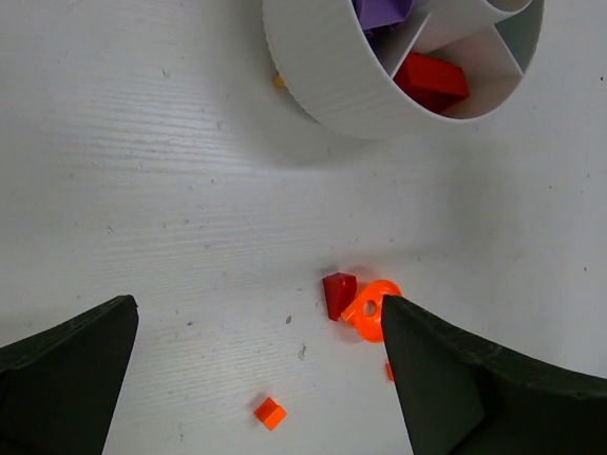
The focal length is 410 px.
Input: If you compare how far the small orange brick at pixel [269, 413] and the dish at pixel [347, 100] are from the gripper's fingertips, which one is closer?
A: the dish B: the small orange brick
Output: A
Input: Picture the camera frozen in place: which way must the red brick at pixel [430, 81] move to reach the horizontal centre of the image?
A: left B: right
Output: A
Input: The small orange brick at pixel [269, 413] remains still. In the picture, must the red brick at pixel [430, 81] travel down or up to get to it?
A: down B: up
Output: A
